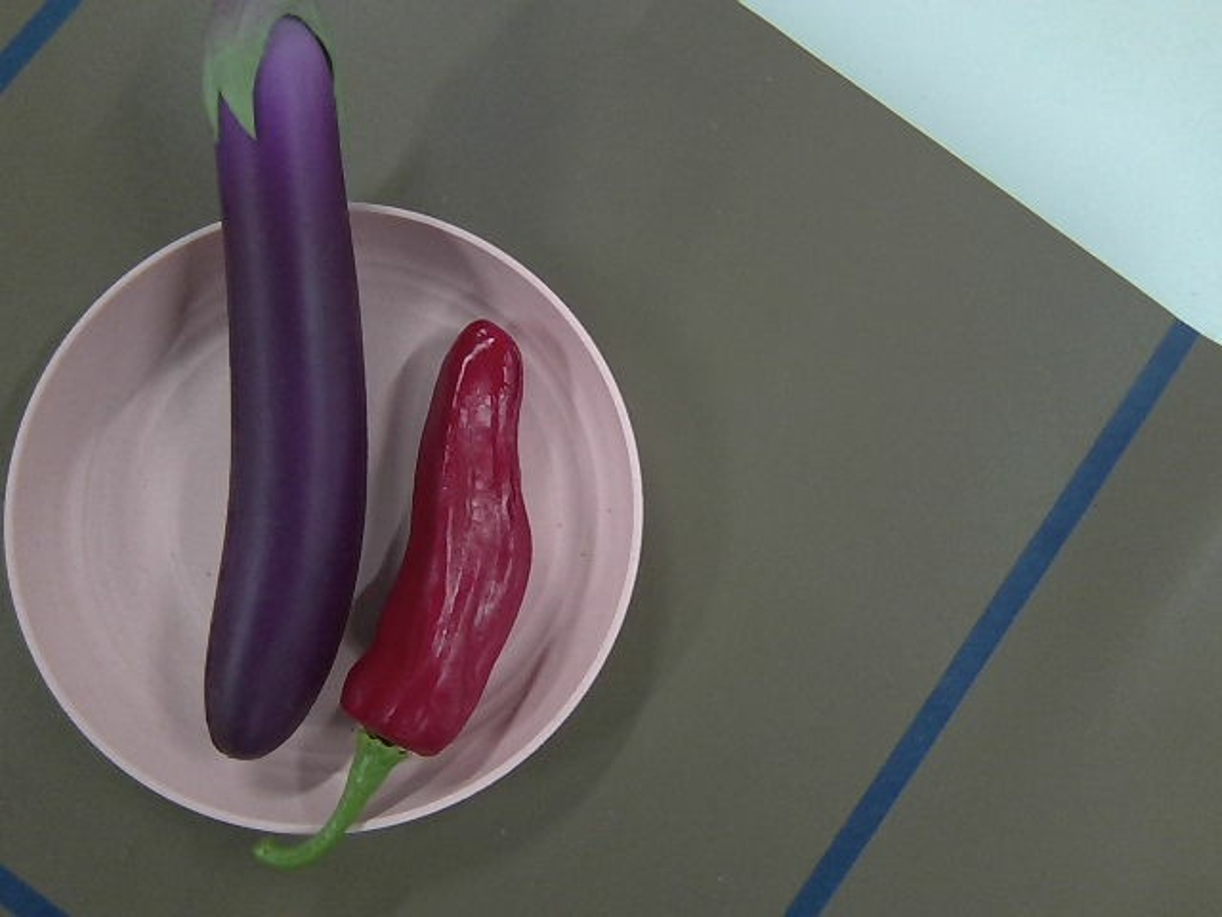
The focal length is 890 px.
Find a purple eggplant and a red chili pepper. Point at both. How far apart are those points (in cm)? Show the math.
Purple eggplant: pixel (294, 524), depth ≈ 26.0 cm
Red chili pepper: pixel (413, 688), depth ≈ 26.2 cm
Difference across the image ≈ 6.0 cm
Depth difference = 26.2 - 26.0 = 0.2 cm
Total distance = sqrt(difference across the image^2 + depth difference^2) = sqrt(6.0^2 + 0.2^2) = 6.0 cm
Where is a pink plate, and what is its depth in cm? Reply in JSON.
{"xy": [121, 457], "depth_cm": 29.8}
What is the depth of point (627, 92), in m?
0.325
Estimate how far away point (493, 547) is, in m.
0.274
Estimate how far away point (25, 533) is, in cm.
27.7
